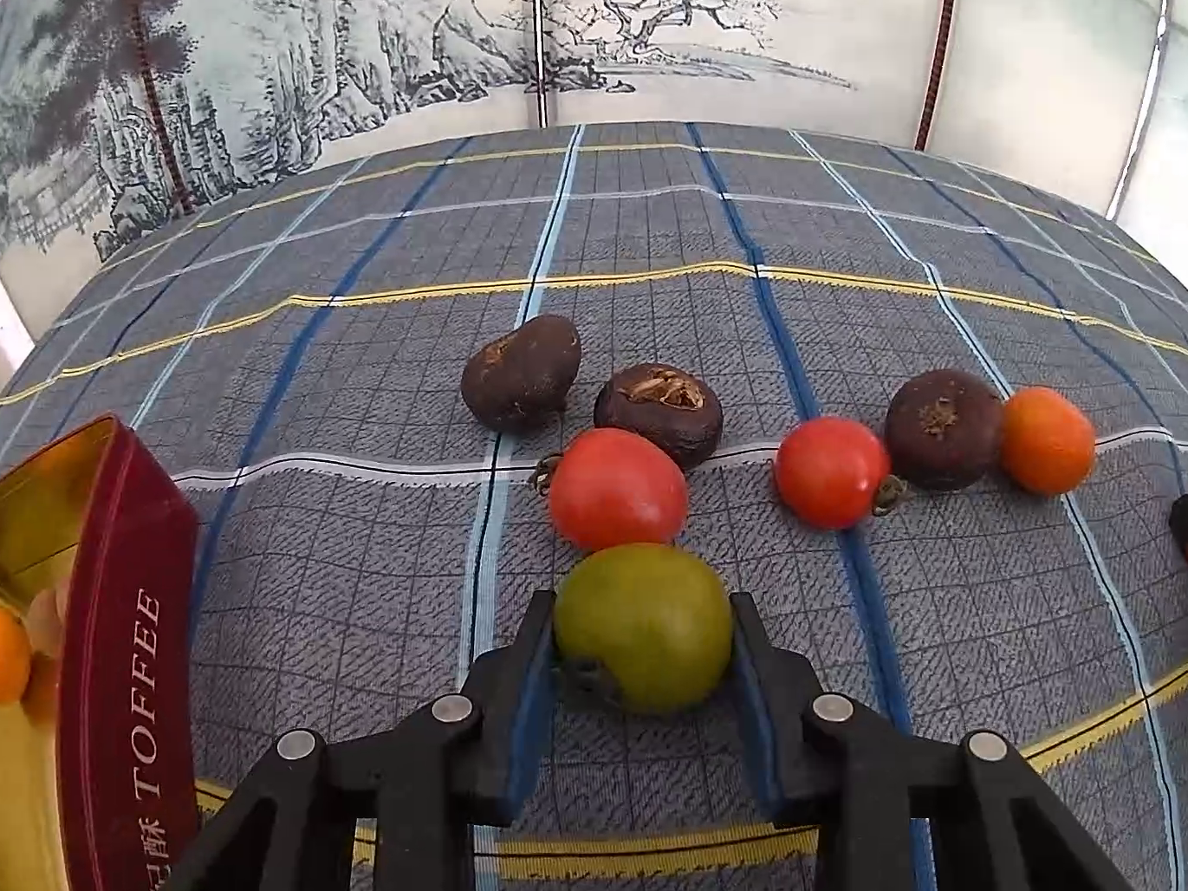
**Hey, which is nearer the camera, the orange at x=1048, y=439 or the green fruit at x=645, y=611? Use a full sentence.**
Between the green fruit at x=645, y=611 and the orange at x=1048, y=439, the nearer to the camera turns out to be the green fruit.

**The green fruit at x=645, y=611 width? Use a full sentence.**
Measured across, the green fruit at x=645, y=611 comes to 3.5cm.

**Straight-line distance, the green fruit at x=645, y=611 to the orange at x=1048, y=439? Use a full sentence.**
The distance of the green fruit at x=645, y=611 from the orange at x=1048, y=439 is about 14.2cm.

